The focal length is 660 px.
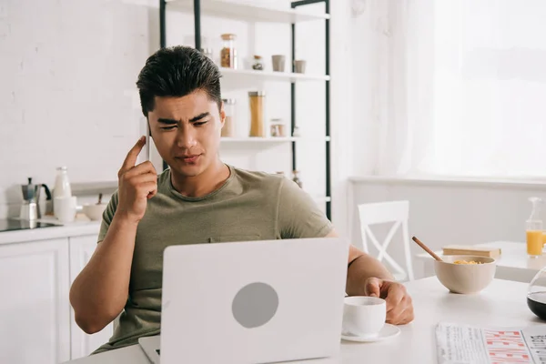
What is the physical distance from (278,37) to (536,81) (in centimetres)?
146

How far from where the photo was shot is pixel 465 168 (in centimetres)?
387

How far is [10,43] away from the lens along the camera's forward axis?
9.28ft

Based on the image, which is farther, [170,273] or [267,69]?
[267,69]

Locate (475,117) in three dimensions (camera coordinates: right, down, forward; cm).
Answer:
(117, -37, 380)

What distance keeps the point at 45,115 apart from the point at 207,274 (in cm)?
220

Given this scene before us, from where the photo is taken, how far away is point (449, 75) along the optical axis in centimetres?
393

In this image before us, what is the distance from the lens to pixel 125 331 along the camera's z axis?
153cm

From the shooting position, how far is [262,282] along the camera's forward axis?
1.03 meters

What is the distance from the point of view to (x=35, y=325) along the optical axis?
2.47 meters

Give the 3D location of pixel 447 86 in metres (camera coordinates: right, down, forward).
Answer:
(1.04, -0.57, 3.94)

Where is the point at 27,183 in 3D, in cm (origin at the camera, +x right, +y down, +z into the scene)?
(-107, 1, 288)

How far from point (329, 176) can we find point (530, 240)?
1708 millimetres

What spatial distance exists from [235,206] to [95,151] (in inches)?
66.2

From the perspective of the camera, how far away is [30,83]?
290 cm

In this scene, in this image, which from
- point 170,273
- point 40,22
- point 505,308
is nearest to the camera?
point 170,273

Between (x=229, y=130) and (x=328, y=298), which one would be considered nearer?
(x=328, y=298)

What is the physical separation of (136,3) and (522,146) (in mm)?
2176

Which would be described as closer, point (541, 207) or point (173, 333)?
point (173, 333)

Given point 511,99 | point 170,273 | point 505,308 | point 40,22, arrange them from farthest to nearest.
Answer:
point 511,99 → point 40,22 → point 505,308 → point 170,273

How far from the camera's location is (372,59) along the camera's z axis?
14.0 ft

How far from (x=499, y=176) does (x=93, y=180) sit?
2199 mm

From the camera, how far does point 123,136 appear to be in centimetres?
321
